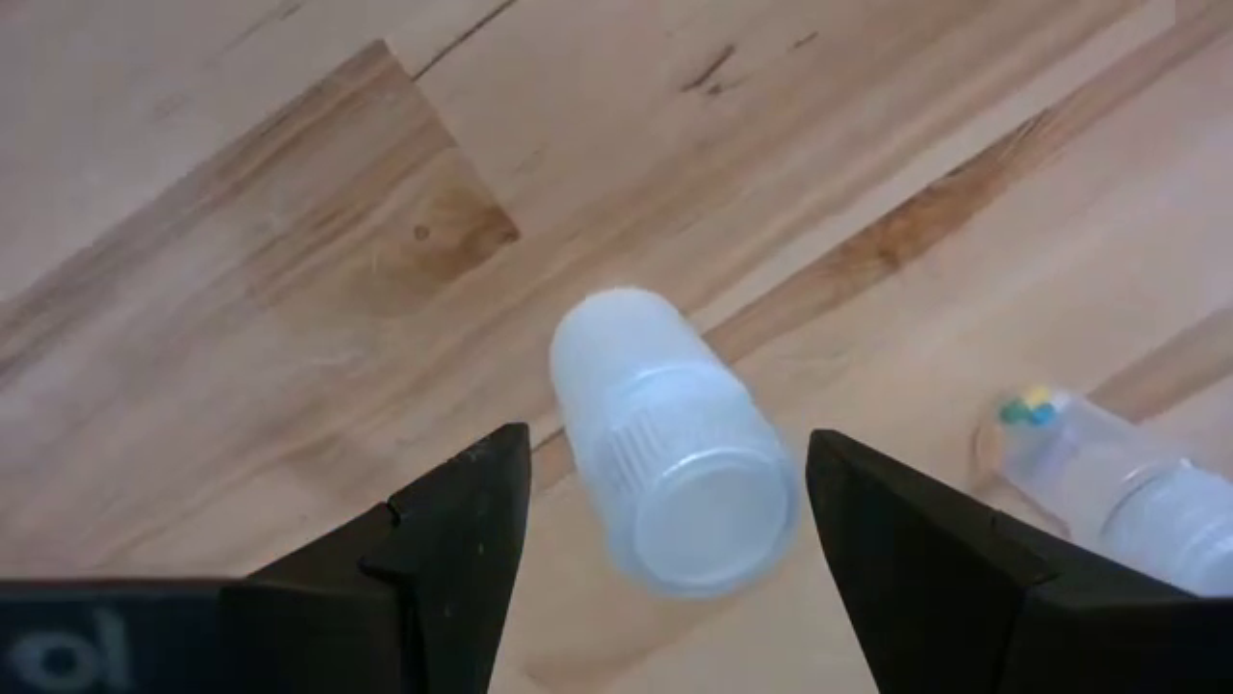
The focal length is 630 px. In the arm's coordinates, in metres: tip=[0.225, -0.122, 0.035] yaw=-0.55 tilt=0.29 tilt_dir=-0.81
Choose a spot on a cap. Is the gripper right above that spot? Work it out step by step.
Cap: at (682, 461)
Going straight down, the gripper lands at: (679, 461)
Error right in the image ≈ -0.005 m
Error up in the image ≈ 0.011 m
Image right, in the arm's axes = (cos(yaw), sin(yaw)) = (cos(-0.55), sin(-0.55)) = (0.853, -0.523)
Image up, in the arm's axes = (-sin(yaw), cos(yaw)) = (0.523, 0.853)
Move = error right × image right + error up × image up = -0.005 × (0.853, -0.523) + 0.011 × (0.523, 0.853) = (0.001, 0.012) m
New position = tip + move = (0.225, -0.122) + (0.001, 0.012) = (0.226, -0.110) m
Length of the move = √(0.001² + 0.012²) = 0.012 m
Lined up (within 0.02 m)? 0.012 < 0.02, so yes
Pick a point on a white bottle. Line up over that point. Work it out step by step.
White bottle: at (1141, 504)
Going straight down, the gripper lands at: (679, 461)
Error right in the image ≈ 0.119 m
Error up in the image ≈ -0.033 m
Image right, in the arm's axes = (cos(yaw), sin(yaw)) = (cos(-0.55), sin(-0.55)) = (0.853, -0.523)
Image up, in the arm's axes = (-sin(yaw), cos(yaw)) = (0.523, 0.853)
Move = error right × image right + error up × image up = 0.119 × (0.853, -0.523) + (-0.033) × (0.523, 0.853) = (0.084, -0.090) m
New position = tip + move = (0.225, -0.122) + (0.084, -0.090) = (0.309, -0.212) m
Length of the move = √(0.084² + (-0.090)²) = 0.123 m
Lined up before the move (within 0.02 m)? 0.123 ≥ 0.02, so no
